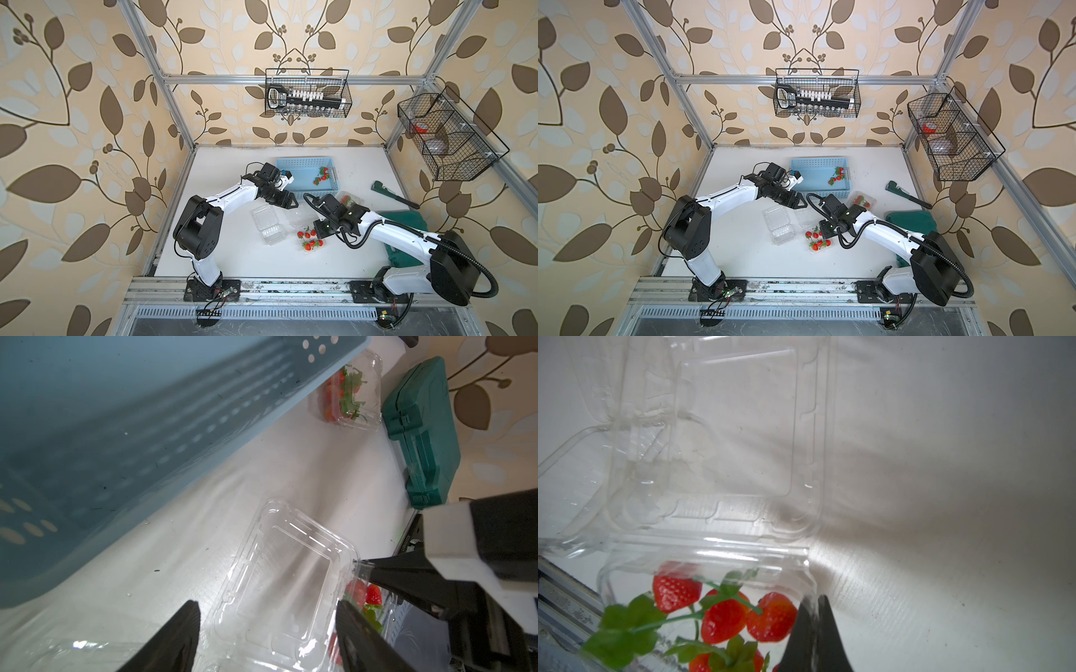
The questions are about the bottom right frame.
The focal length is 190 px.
Question: Estimate how far from the lens pixel (756, 504) is.
a) 161mm b) 104mm
Answer: a) 161mm

Question: Give me the range from the camera to pixel (612, 399).
a) 297mm b) 175mm
Answer: b) 175mm

Question: Compared with pixel (892, 347), is pixel (689, 369) farther from the camera?
a) Yes b) No
Answer: a) Yes

Question: Pixel (995, 492) — depth?
a) 130mm b) 193mm c) 287mm
Answer: a) 130mm

Question: Say the depth of pixel (694, 444).
a) 165mm b) 233mm c) 468mm d) 330mm
Answer: a) 165mm

Question: Find the distance between pixel (995, 492) and pixel (892, 347).
a) 80mm b) 118mm
Answer: b) 118mm

Question: Tell me how far into the scene pixel (902, 604) sits, measured from the camera.
a) 282mm b) 150mm
Answer: b) 150mm

Question: Estimate the true distance between pixel (612, 399) and pixel (902, 604).
a) 650mm b) 68mm c) 144mm d) 306mm
Answer: d) 306mm

